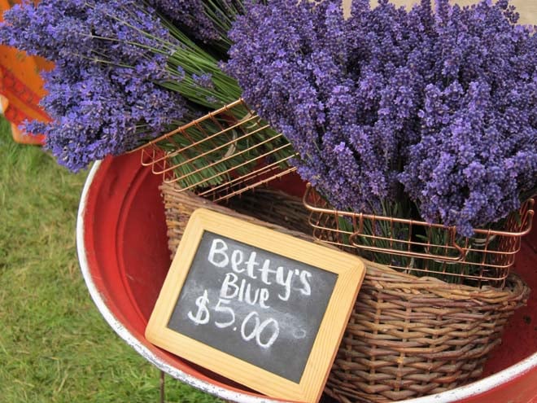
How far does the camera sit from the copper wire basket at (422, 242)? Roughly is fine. 1.31 m.
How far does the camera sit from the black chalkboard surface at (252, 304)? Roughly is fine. 1.28 m.
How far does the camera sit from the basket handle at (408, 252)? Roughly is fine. 1.23 m.
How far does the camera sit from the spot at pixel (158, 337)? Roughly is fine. 1.32 m.
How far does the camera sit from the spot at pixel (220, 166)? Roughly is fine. 1.43 m.
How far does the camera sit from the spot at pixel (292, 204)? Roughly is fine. 1.60 m.
